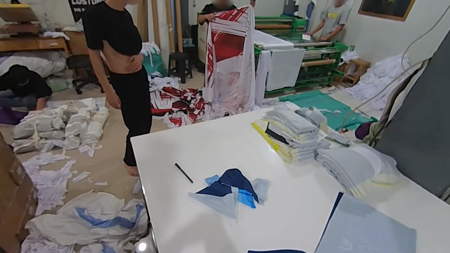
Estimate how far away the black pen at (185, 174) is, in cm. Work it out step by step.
Edges: (175, 163), (193, 182)
Real size parallel to the image plane ≈ 12.8 cm
Size in the image = √((193 - 175)² + (182 - 163)²) = 26 px
Focal length ≈ 210 px
Distance = focal length · real size / size in the image = 210 · 12.8 / 26 = 103.4 cm
